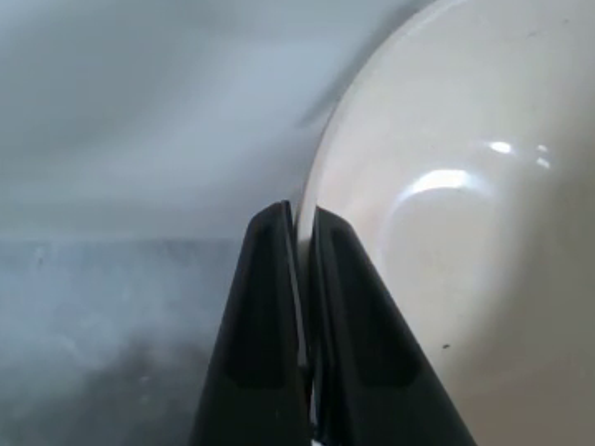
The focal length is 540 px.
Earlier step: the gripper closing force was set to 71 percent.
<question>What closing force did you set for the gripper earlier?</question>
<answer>I set the gripper closing force to 71 percent.</answer>
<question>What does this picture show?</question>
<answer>It shows a black two-fingered gripper with the edge of a shiny, off-white dish between its fingers.</answer>
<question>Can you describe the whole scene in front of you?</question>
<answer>My two dark gripper fingers are on either side of the rim of a glossy, cream-coloured dish, which fills the right side of the view. The dish has bright reflections and a small dark speck on its inner surface. To the left are a pale, blurry area and a darker grey surface below it.</answer>
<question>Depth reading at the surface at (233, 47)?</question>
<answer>It's roughly 0.267 m from the lens.</answer>
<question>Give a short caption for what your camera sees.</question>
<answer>Gripper at the rim of a cream dish</answer>
